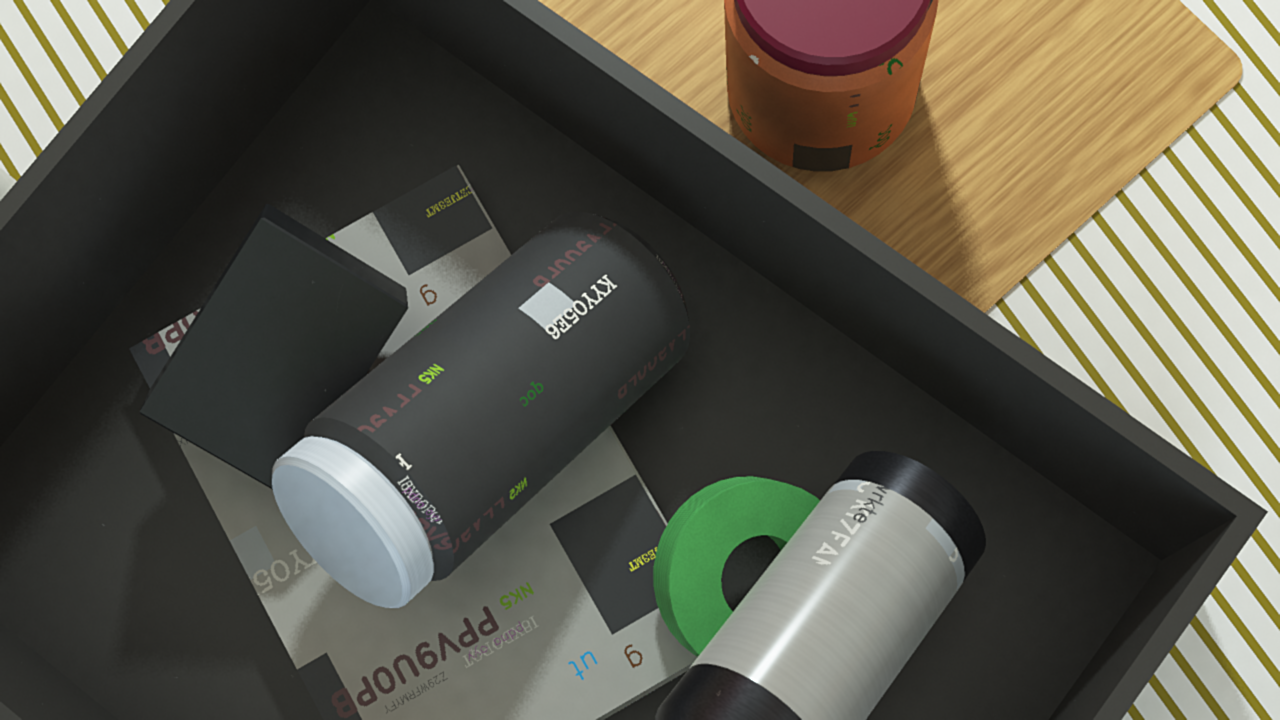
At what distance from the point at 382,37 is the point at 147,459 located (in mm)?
195

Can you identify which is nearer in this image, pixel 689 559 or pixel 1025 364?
pixel 1025 364

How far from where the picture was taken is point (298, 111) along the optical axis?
79.3 centimetres

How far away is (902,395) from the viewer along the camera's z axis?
0.75m

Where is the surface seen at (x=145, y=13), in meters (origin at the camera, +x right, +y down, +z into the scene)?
(-0.206, -0.144, 0.812)

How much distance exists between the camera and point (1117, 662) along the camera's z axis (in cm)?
64.9

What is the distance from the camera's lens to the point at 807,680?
0.62 m

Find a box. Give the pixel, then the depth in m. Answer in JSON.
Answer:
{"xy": [274, 345], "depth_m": 0.693}

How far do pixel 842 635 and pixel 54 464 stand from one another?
328 millimetres

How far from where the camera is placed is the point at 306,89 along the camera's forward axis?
2.610ft

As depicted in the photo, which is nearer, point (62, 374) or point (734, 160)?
point (734, 160)

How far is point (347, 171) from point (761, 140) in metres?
0.17

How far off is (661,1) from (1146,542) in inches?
11.38

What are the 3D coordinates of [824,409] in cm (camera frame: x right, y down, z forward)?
(7.1, 1.9, 75.4)

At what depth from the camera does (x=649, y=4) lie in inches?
31.44

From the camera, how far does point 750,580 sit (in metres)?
0.74

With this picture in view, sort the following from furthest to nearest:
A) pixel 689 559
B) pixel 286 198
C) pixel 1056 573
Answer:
pixel 286 198 > pixel 1056 573 > pixel 689 559

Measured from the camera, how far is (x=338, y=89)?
795 millimetres
